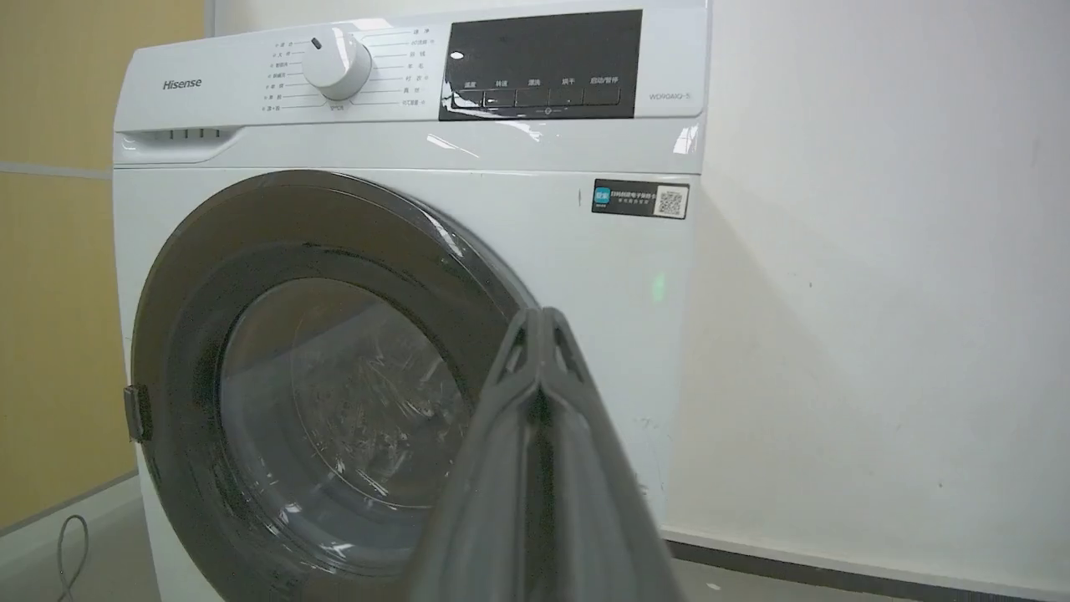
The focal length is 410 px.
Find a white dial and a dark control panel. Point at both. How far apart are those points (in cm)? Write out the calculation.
White dial: at (336, 62), depth ≈ 32.6 cm
Dark control panel: at (538, 62), depth ≈ 30.3 cm
Offset across the image ≈ 16.4 cm
Depth offset = 32.6 − 30.3 = 2.3 cm
Straight-line distance = √(offset across the image² + depth offset²) = √(16.4² + 2.3²) = 16.6 cm
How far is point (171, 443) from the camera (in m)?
0.42
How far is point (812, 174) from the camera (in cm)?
70.0
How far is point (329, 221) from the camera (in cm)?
32.7
